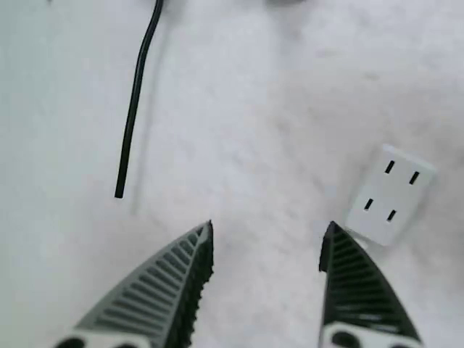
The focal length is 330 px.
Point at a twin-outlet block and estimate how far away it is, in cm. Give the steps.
Pixel: (388, 196)
Endpoints: (367, 239), (409, 156)
Size in the image = √((409 - 367)² + (239 - 156)²) = 93 px
Actual size ≈ 4.8 cm
Distance = focal length · actual size / size in the image = 330 · 4.8 / 93 = 17.0 cm
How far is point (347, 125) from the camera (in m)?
0.17
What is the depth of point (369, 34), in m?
0.16
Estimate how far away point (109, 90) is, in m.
0.20
